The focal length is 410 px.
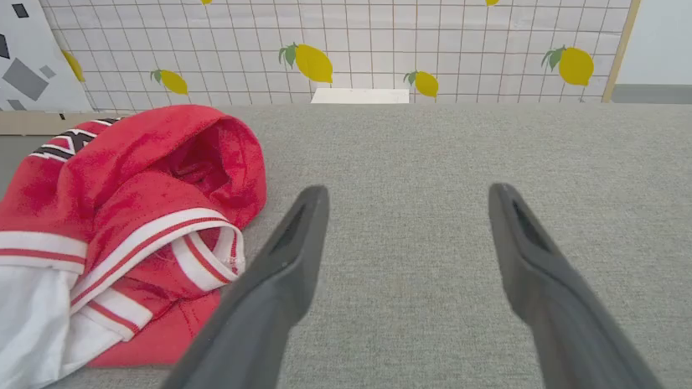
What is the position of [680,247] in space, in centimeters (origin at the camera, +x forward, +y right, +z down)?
(23.3, 20.6, 3.4)

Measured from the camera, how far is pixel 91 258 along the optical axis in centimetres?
23.2

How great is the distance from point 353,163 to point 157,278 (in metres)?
0.160

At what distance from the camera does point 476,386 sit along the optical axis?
190 millimetres

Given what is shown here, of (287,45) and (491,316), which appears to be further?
(287,45)

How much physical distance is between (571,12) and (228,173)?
75.2 centimetres

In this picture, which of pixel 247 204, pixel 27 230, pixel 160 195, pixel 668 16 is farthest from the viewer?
pixel 668 16

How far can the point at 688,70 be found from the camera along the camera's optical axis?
36.09 inches

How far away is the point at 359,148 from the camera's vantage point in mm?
346

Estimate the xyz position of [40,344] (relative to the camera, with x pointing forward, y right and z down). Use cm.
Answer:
(21.0, -14.5, 7.1)

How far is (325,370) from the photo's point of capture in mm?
206

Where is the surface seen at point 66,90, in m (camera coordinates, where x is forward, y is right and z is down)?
(0.982, -0.638, -0.240)

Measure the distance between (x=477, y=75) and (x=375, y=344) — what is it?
74.5 centimetres

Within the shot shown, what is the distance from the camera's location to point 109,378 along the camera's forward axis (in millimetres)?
219

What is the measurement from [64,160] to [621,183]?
365mm

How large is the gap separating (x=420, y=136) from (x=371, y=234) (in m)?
0.128

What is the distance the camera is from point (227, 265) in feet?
0.793

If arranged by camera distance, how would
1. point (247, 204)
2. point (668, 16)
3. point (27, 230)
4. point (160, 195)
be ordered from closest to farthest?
point (27, 230) → point (160, 195) → point (247, 204) → point (668, 16)

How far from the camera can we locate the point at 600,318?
67 millimetres

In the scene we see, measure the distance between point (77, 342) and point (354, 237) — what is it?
0.156 meters

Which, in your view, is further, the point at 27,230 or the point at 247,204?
the point at 247,204

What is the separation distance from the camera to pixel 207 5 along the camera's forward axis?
815mm

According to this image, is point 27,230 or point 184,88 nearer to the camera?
point 27,230
